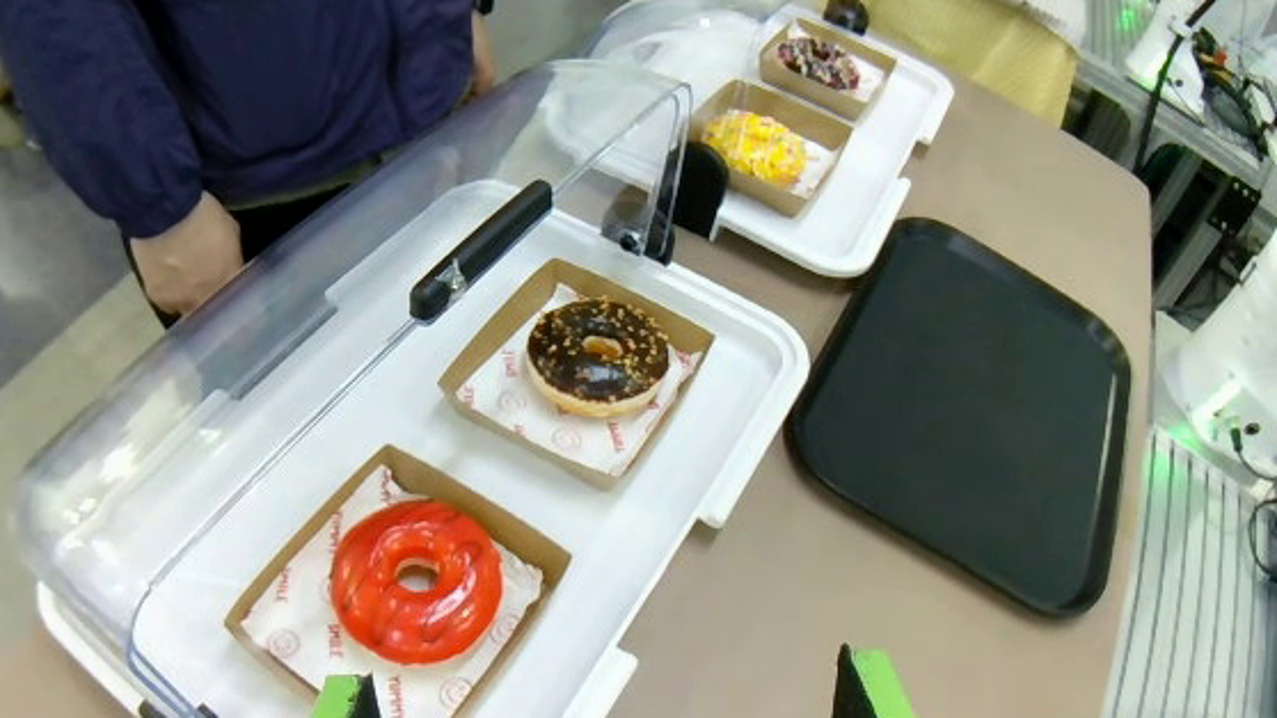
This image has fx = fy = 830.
Would cropping away the left half of this picture keep the donut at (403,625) in view?
no
Moving the donut the greatest distance sideways to touch a side border, which border, right or left, would it touch?
right
To hide the black tray at (964,403), which half of the photo should you cover, the right or left?
right
